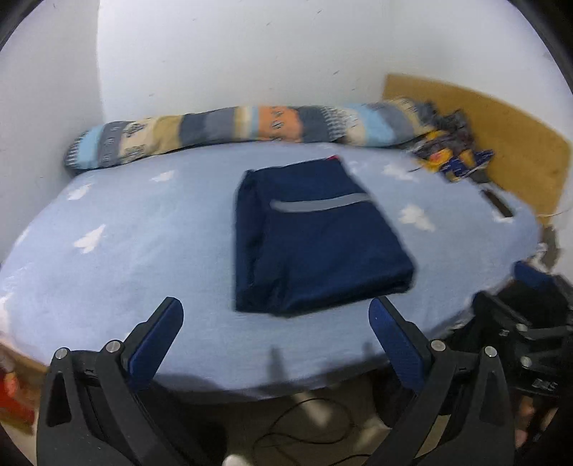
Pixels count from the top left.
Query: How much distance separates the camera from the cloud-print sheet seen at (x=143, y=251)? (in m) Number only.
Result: 0.316
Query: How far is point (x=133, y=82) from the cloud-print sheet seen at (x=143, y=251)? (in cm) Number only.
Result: 121.2
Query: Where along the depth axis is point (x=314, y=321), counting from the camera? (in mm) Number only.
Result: 243
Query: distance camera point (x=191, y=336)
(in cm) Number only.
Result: 22.0
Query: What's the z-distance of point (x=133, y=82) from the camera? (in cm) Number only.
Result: 84.1
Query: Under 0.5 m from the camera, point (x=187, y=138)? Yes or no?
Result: no
